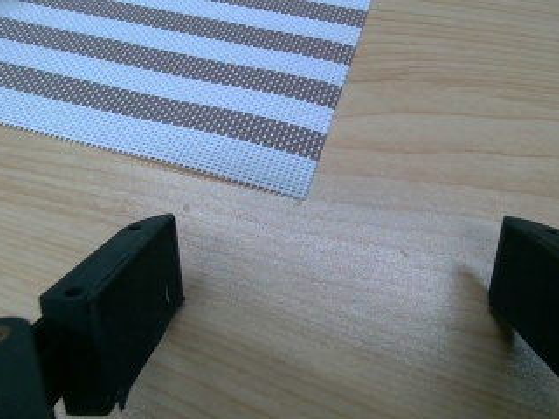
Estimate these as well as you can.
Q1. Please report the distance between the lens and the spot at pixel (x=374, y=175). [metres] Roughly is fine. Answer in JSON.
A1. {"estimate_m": 0.12}

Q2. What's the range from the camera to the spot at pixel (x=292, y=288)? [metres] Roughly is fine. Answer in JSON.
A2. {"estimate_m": 0.10}

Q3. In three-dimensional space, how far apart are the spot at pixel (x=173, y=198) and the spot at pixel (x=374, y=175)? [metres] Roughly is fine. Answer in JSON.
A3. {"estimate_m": 0.06}

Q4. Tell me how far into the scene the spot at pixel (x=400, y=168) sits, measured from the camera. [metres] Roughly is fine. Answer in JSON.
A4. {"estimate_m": 0.12}

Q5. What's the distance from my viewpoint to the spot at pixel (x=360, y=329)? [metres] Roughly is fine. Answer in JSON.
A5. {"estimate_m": 0.10}

